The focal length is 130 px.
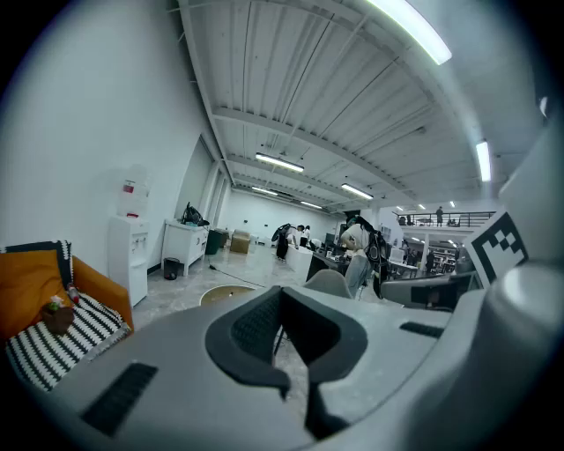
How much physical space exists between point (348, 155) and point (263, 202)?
349.7 cm

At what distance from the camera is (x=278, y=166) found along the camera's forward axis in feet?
12.814

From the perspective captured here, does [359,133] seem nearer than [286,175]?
Yes

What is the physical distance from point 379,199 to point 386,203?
0.304 meters

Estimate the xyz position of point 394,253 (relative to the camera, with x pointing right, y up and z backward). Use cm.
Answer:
(380.6, -103.3, -362.0)

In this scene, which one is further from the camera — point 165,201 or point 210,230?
point 210,230

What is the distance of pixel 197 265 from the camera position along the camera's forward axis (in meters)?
2.284

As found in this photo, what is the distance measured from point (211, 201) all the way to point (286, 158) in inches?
116.19

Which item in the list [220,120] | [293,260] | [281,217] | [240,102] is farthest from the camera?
[281,217]

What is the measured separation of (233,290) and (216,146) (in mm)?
3369

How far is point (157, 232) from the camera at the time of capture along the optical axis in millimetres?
1494

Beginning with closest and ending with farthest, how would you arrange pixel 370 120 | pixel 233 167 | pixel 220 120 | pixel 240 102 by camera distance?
pixel 370 120 < pixel 240 102 < pixel 220 120 < pixel 233 167

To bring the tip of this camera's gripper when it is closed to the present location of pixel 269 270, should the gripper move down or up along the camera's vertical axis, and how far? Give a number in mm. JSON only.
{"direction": "down", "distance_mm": 1127}

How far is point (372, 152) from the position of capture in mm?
2204

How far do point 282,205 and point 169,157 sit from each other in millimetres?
4226

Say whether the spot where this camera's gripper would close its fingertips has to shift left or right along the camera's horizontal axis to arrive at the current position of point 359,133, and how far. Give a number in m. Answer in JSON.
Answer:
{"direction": "right", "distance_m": 1.360}

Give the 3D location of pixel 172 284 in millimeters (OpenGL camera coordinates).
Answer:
(-1457, -842, -1404)

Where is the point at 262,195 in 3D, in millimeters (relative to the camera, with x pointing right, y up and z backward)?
(-723, 1038, -5108)

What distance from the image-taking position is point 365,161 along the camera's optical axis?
2.509 meters

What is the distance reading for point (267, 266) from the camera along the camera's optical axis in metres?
3.435

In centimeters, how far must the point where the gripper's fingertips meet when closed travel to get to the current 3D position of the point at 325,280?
120.9

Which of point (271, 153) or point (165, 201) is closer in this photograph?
point (165, 201)

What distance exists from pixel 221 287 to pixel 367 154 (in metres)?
3.303

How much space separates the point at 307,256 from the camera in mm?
3482

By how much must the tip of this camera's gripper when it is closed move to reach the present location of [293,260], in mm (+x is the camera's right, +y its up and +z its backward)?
(354, -1063, -3725)

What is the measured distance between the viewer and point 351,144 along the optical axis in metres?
2.204

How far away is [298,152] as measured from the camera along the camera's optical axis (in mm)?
2962
